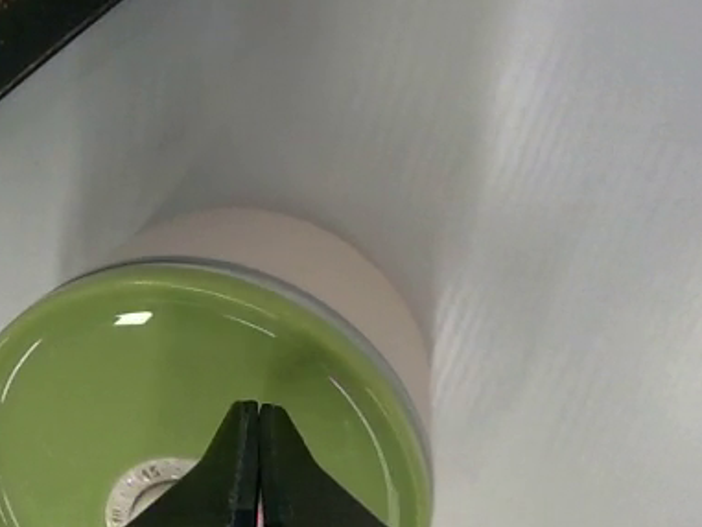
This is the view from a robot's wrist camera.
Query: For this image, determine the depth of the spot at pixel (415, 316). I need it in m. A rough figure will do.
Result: Maybe 0.22 meters.
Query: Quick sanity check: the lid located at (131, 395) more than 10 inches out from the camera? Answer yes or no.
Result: No
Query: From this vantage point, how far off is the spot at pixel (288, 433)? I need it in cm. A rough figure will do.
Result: The camera is 12 centimeters from the spot at pixel (288, 433).
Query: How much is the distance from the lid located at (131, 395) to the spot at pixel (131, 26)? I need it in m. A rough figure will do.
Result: The distance is about 0.11 meters.
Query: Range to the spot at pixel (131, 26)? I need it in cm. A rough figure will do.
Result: Looks like 20 centimeters.
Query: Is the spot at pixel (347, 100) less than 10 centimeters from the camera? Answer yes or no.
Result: No
